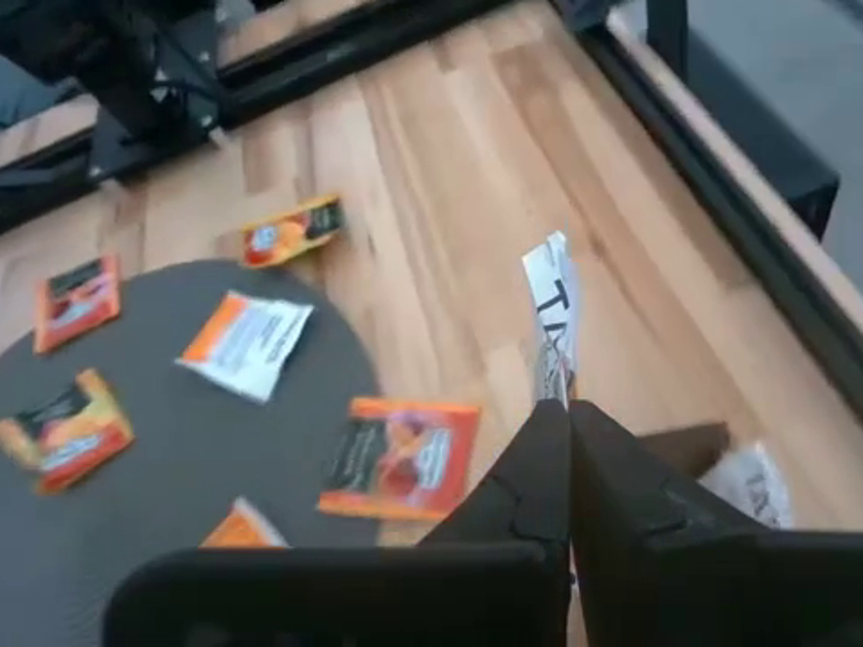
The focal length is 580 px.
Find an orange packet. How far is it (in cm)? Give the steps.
Position in the image: (76, 299)
Endpoints: (36, 320), (120, 279)
Span in pixels = √((120 - 36)² + (320 - 279)²) = 93 px
Physical span ≈ 7.1 cm
Distance = focal length · physical span / span in pixels = 580 · 7.1 / 93 = 44.3 cm
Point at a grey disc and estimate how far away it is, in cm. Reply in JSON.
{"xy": [40, 554], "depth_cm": 33.8}
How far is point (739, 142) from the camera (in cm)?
80.8
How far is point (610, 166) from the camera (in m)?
0.388
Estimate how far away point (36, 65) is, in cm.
43.4
